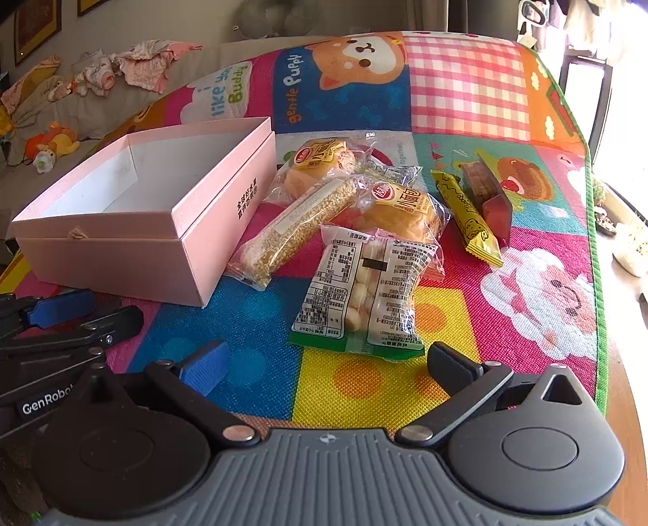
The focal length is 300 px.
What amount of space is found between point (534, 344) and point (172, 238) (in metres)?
0.217

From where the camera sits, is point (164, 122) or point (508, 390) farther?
point (164, 122)

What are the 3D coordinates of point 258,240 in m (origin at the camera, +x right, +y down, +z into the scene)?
(-0.045, -0.019, 0.186)

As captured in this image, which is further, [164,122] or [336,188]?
[164,122]

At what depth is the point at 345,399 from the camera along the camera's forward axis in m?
0.135

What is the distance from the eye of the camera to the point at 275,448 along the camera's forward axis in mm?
52

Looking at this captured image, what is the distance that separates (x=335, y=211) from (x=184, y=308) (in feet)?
0.384

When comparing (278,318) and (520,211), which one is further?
(520,211)

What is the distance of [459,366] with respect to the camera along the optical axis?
0.321 feet

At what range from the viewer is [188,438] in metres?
0.051

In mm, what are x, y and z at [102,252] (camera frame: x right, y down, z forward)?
(-141, -12, 149)

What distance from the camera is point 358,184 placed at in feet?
0.668

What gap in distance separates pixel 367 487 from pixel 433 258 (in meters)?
0.145

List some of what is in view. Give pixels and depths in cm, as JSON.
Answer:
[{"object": "red-ended biscuit tray", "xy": [488, 194], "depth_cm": 23.9}, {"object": "yellow wafer stick", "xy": [466, 219], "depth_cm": 22.6}, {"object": "long sesame bar", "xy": [296, 227], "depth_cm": 18.7}, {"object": "mat", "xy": [466, 93], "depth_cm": 34.6}, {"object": "open pink box", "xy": [211, 227], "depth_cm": 17.2}]

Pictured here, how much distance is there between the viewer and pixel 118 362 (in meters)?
0.138

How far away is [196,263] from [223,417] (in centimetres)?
11.5

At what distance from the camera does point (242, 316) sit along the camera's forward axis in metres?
0.171

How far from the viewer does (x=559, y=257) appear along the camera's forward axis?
0.213m
